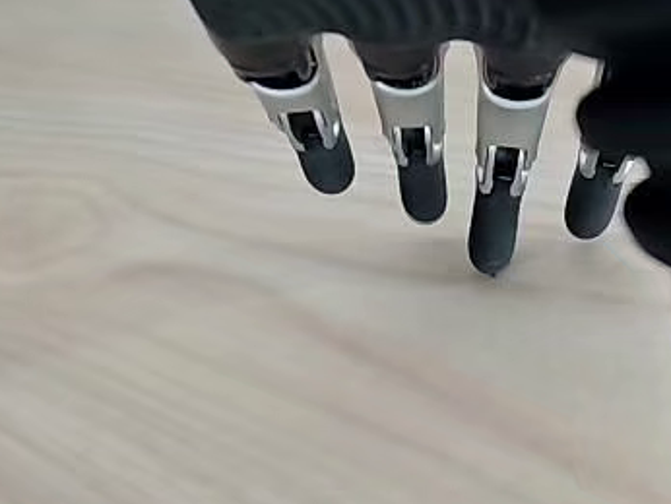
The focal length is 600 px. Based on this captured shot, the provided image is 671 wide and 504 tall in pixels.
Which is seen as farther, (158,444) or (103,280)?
(103,280)

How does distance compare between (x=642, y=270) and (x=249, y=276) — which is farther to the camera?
(x=249, y=276)

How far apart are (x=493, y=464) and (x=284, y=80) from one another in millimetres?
134

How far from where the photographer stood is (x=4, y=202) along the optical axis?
382mm

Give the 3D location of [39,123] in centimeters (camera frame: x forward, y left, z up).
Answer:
(41.2, 16.4, 6.9)

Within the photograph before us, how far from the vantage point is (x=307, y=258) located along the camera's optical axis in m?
0.276

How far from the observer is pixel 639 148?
61 mm

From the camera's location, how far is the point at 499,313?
0.742 feet

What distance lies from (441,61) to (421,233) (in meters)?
0.115

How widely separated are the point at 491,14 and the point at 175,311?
0.241 metres

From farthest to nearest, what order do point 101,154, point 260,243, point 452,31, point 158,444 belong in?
point 101,154, point 260,243, point 158,444, point 452,31

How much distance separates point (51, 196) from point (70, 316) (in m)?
0.086

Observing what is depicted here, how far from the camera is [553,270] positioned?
22.6cm

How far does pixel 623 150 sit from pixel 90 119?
1.220ft

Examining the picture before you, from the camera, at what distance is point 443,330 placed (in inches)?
9.10

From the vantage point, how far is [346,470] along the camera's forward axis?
0.215 m

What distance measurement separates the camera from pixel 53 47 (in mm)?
448

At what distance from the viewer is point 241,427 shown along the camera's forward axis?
242 millimetres

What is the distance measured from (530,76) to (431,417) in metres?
0.127

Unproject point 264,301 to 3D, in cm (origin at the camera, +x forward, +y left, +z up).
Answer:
(27.3, 3.0, -2.2)

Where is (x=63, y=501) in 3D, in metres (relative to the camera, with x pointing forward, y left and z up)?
(0.255, 0.107, -0.100)

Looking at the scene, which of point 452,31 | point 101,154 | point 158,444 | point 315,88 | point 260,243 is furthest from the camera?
point 101,154

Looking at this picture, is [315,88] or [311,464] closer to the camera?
[315,88]
